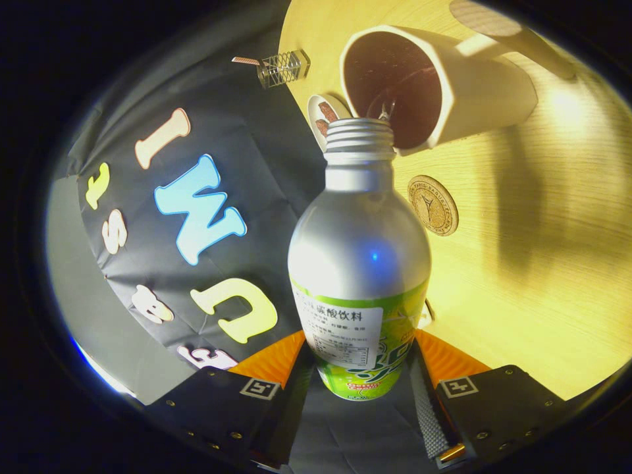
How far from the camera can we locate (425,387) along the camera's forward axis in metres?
0.063

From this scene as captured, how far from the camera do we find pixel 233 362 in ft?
2.739

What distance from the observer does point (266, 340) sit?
800mm

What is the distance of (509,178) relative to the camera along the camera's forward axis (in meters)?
0.128

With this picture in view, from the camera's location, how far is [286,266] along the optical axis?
0.738 m

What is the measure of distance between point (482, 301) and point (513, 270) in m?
0.113

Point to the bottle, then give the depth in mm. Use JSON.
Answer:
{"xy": [359, 263], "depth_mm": 71}

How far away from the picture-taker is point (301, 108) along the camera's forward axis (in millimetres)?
547

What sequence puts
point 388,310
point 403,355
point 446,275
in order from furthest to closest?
1. point 446,275
2. point 403,355
3. point 388,310

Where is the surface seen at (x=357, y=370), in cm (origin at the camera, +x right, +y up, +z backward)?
(1.8, -8.4, -9.5)

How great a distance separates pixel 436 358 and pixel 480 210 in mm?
193

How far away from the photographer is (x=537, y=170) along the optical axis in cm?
9.4

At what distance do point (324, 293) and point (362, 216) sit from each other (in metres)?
0.035

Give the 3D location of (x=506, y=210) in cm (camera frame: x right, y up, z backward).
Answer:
(18.5, 3.3, -15.1)

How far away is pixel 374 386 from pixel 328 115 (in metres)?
0.485

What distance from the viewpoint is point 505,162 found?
123mm

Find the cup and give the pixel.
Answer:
(434, 85)

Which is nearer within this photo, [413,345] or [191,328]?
[413,345]

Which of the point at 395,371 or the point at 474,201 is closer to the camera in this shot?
the point at 395,371

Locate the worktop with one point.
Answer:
[559,263]
